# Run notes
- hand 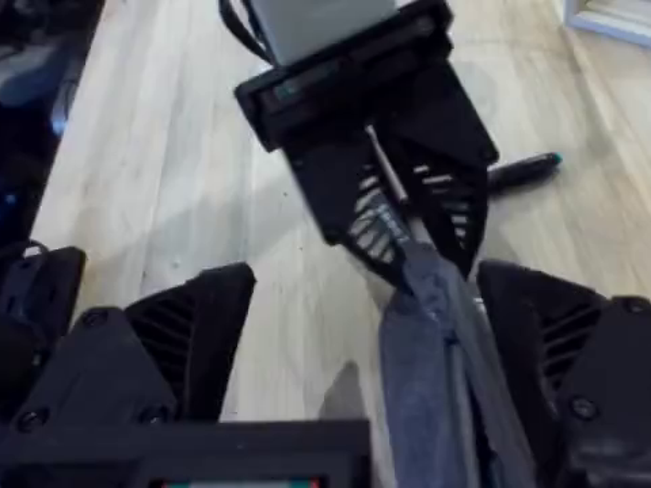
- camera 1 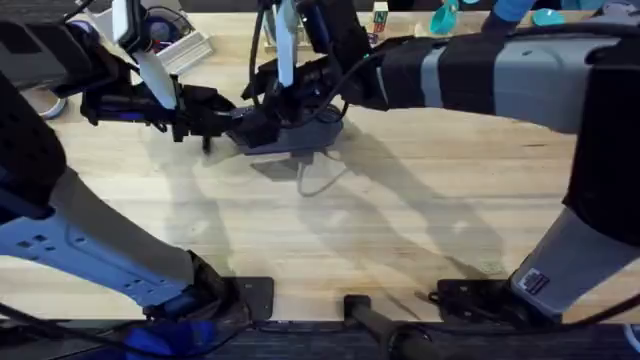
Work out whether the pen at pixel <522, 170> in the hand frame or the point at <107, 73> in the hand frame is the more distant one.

the point at <107, 73> in the hand frame

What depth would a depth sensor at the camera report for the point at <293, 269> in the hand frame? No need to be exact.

37 cm

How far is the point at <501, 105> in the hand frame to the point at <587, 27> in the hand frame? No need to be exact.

10 cm

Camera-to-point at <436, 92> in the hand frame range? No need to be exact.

22 cm

